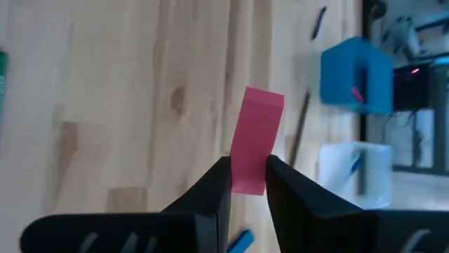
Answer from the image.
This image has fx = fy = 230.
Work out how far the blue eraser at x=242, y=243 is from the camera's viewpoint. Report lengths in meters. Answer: 0.317m, roughly.
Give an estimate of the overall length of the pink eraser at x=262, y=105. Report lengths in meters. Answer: Best guess, 0.049m.
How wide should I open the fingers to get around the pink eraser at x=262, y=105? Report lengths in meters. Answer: Probably around 0.018m.
